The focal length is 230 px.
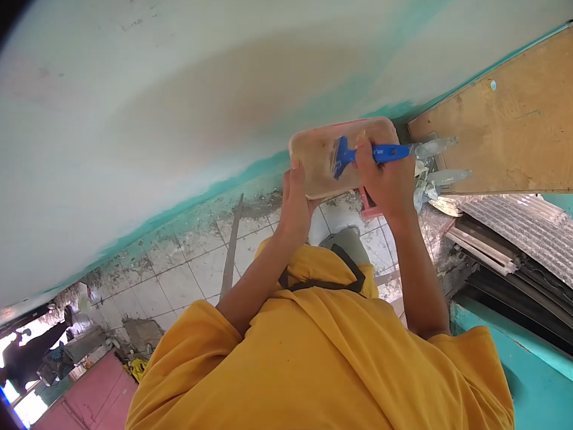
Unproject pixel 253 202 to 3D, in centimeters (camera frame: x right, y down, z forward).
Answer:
(-19.1, -7.4, 133.9)

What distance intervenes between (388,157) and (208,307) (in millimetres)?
342

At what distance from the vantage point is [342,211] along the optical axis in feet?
4.352

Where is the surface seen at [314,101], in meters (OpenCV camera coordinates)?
(0.068, -0.308, 0.568)

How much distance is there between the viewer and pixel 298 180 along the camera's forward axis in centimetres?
33.4

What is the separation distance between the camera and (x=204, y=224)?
1353 mm

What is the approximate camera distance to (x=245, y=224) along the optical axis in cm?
134.7

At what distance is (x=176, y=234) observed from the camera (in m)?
1.366

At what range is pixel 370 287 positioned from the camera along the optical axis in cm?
46.4

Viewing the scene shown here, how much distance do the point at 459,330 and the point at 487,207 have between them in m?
0.966

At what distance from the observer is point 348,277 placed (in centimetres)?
44.6

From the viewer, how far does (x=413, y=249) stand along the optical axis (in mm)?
293

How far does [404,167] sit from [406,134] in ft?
4.241

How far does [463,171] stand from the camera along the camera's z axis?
0.615m

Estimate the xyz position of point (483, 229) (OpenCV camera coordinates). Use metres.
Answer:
(1.198, 0.082, 1.033)

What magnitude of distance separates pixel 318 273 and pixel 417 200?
24.73 inches

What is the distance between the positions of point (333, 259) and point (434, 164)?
2.457 feet
